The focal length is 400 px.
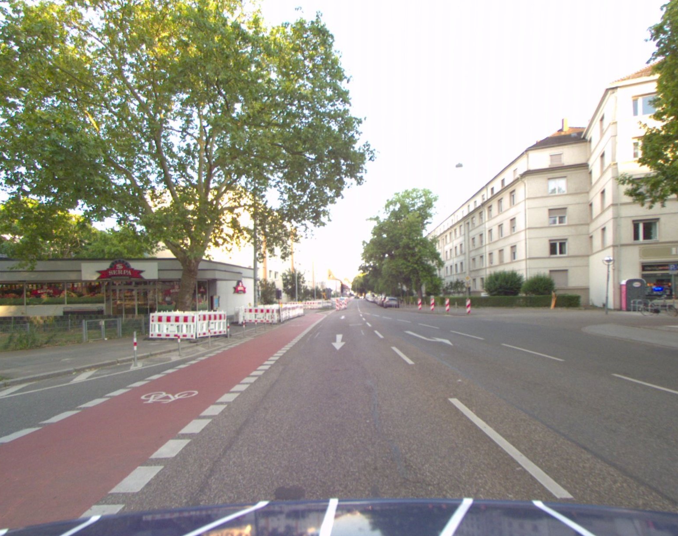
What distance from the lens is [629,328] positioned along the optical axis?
53.9ft

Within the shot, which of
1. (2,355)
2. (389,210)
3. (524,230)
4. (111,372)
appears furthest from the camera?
(389,210)

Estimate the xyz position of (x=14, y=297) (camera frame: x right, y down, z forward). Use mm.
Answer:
(-20082, 1838, 24221)

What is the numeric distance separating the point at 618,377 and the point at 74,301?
2813cm

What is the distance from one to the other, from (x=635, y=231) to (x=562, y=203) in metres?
6.63

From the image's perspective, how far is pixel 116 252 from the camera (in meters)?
45.4

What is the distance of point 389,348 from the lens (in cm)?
1203

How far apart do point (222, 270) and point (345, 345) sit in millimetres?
19011

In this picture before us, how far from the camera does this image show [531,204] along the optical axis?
40315 mm

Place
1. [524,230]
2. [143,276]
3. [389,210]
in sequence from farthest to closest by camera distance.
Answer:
[389,210] > [524,230] > [143,276]

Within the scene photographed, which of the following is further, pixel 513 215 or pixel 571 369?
pixel 513 215

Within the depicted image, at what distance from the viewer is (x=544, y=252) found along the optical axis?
39.5 metres

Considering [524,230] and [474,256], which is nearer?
[524,230]

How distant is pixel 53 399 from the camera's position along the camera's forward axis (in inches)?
277

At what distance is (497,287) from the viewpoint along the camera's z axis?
123 ft

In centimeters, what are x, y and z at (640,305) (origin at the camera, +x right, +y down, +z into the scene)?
(1970, 254, 2601)

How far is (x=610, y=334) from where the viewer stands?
48.6 ft

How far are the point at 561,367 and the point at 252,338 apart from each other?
1232cm

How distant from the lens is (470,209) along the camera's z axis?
6305 cm

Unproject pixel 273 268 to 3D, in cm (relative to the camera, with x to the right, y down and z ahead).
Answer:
(-1032, 26, 6278)

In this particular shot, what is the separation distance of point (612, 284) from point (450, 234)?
43.9 m

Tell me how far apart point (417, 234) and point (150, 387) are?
161ft

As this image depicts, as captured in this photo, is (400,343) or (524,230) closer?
(400,343)
